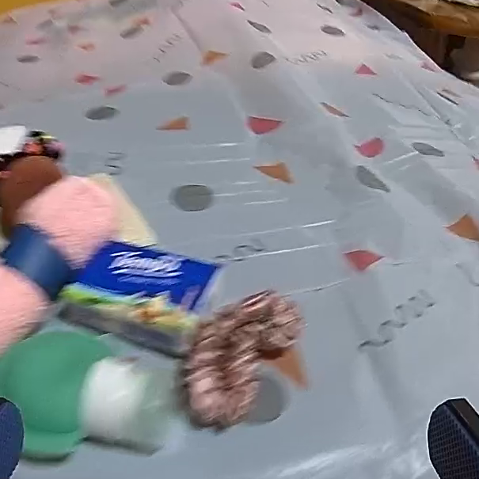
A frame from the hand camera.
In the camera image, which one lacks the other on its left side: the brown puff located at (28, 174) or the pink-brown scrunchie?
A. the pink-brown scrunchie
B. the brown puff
B
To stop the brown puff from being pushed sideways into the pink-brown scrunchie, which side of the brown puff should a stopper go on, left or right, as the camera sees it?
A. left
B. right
B
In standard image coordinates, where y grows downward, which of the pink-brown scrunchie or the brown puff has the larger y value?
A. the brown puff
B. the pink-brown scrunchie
B
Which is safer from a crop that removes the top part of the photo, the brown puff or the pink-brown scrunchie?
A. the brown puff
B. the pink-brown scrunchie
B
